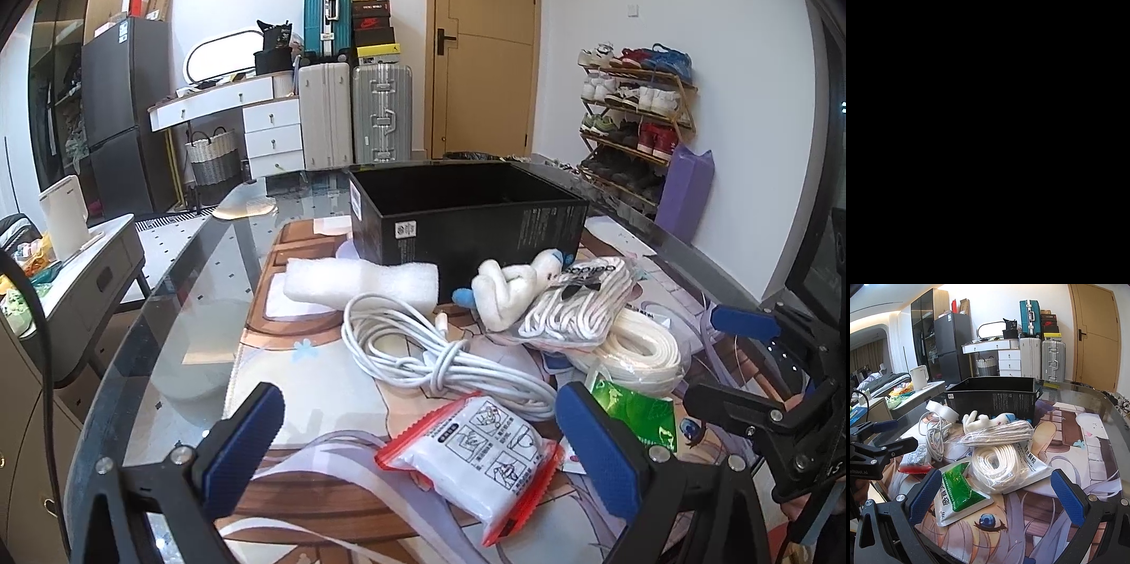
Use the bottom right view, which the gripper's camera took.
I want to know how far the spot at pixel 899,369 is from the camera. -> ~275.7 centimeters.
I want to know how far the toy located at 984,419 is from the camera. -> ~22.2 centimeters.
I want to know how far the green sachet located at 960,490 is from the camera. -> ~13.2 centimeters.
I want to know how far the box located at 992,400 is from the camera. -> ~23.3 centimeters.
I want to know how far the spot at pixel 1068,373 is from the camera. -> ~192.9 centimeters.
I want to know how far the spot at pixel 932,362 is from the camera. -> ~247.6 centimeters.
